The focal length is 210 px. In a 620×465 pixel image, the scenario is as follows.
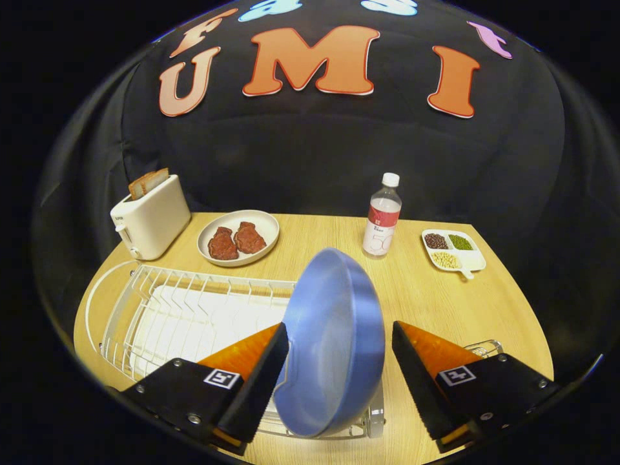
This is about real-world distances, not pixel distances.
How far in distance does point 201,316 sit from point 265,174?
482 mm

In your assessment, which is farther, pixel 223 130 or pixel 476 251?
pixel 223 130

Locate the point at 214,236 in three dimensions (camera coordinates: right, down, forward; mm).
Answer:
(-231, 8, 471)

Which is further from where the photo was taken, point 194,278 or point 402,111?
point 402,111

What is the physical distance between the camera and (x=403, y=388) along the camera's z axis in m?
0.174

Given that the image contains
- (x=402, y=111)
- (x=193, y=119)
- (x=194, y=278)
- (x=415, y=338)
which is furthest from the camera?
(x=193, y=119)

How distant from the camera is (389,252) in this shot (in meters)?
0.442

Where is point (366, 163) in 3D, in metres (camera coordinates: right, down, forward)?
(0.153, -0.224, 0.550)

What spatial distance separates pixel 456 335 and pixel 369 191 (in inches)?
19.53

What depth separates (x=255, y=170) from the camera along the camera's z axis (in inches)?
24.00

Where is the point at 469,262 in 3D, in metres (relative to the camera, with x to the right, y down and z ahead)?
(0.348, 0.073, 0.366)

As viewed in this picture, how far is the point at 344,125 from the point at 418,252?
1.368 feet

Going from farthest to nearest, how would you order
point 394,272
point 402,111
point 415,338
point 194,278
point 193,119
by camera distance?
1. point 193,119
2. point 402,111
3. point 394,272
4. point 194,278
5. point 415,338

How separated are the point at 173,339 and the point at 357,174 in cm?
62.1

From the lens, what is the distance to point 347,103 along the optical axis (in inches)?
17.60

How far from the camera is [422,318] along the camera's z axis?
0.918 feet

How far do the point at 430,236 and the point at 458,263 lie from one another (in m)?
0.115

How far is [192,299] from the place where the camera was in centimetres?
32.0

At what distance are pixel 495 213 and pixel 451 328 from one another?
1.854ft

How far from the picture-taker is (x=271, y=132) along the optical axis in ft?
1.731

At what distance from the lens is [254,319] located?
0.291 meters

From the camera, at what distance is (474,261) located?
0.363 m

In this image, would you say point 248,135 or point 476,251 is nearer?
point 476,251
